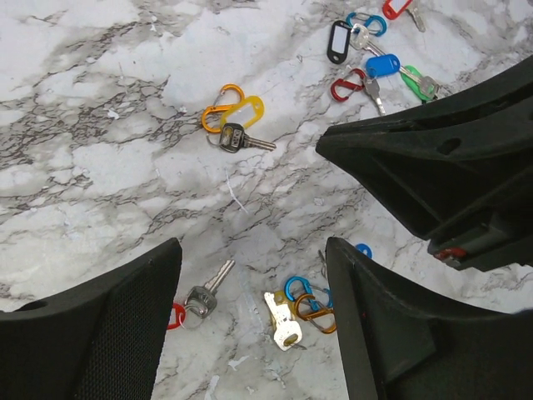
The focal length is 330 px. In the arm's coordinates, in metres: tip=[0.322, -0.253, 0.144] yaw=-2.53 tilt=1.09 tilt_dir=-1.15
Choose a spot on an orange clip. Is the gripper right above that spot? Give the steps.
Orange clip: pixel (213, 108)
Spot straight below the gripper: (206, 253)
Error right in the image ≈ 0.002 m
Error up in the image ≈ 0.125 m
Image right, in the arm's axes = (cos(yaw), sin(yaw)) = (cos(-2.53), sin(-2.53)) = (-0.819, -0.574)
Image up, in the arm's axes = (-sin(yaw), cos(yaw)) = (0.574, -0.819)
Move = error right · image right + error up · image up = 0.002 · (-0.819, -0.574) + 0.125 · (0.574, -0.819) = (0.070, -0.104) m
New position = tip + move = (0.322, -0.253) + (0.070, -0.104) = (0.392, -0.357) m
Length of the move = √(0.070² + (-0.104)²) = 0.125 m
Lined up (within 0.02 m)? 0.125 ≥ 0.02, so no
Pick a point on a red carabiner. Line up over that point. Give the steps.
Red carabiner: pixel (341, 82)
Spot straight below the gripper: (206, 253)
Error right in the image ≈ 0.132 m
Error up in the image ≈ 0.172 m
Image right, in the arm's axes = (cos(yaw), sin(yaw)) = (cos(-2.53), sin(-2.53)) = (-0.819, -0.574)
Image up, in the arm's axes = (-sin(yaw), cos(yaw)) = (0.574, -0.819)
Move = error right · image right + error up · image up = 0.132 · (-0.819, -0.574) + 0.172 · (0.574, -0.819) = (-0.009, -0.217) m
New position = tip + move = (0.322, -0.253) + (-0.009, -0.217) = (0.313, -0.470) m
Length of the move = √((-0.009)² + (-0.217)²) = 0.217 m
Lined up to begin with (within 0.02 m)? 0.217 ≥ 0.02, so no
